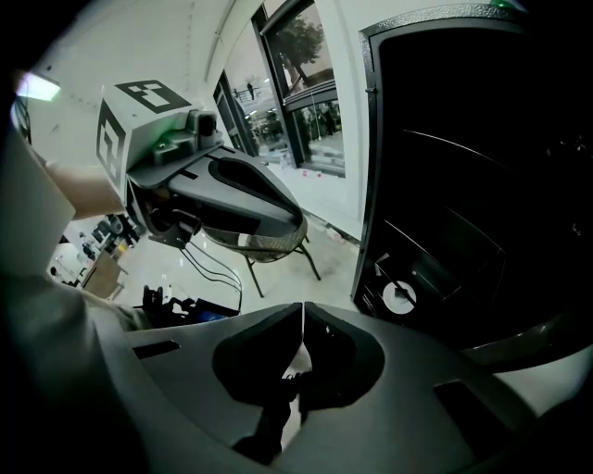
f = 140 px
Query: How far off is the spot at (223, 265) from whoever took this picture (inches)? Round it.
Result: 47
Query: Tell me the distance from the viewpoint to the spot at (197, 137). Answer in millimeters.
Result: 84
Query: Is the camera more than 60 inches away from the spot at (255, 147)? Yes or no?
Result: yes
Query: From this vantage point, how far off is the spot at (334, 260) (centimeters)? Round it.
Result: 102
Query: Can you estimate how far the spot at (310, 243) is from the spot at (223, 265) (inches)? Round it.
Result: 33
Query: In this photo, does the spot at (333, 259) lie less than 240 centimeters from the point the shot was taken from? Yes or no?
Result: yes
